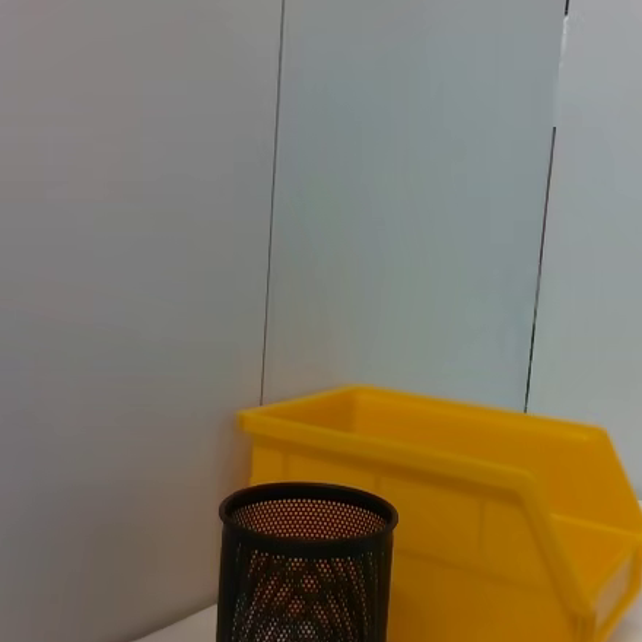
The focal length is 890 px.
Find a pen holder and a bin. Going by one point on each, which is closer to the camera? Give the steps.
Pen holder: at (304, 585), depth ≈ 37.9 cm
Bin: at (490, 528), depth ≈ 45.6 cm
Compare the depths: 37.9 < 45.6
Answer: pen holder
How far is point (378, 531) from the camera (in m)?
0.389
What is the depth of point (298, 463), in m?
0.514
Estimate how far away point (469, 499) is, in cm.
46.0
